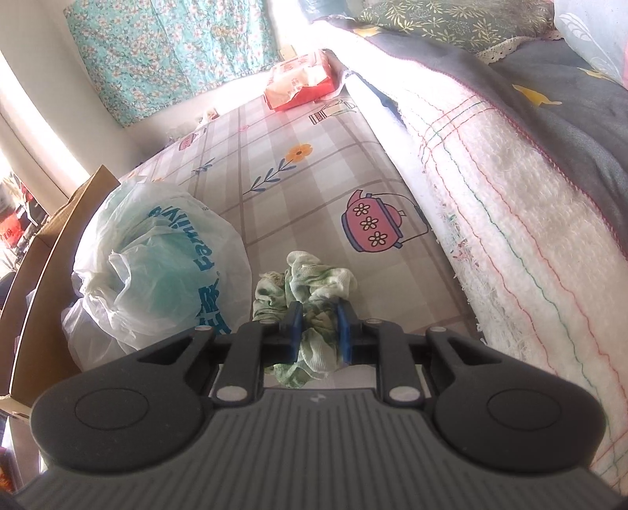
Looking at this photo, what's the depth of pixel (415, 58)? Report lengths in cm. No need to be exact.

26 centimetres

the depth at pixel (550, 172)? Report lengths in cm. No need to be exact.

15 centimetres

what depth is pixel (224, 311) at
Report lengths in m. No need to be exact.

0.23 metres

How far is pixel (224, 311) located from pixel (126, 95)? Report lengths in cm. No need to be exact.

204 centimetres

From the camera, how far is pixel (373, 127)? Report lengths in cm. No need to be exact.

33 centimetres

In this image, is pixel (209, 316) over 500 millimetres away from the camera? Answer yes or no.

no

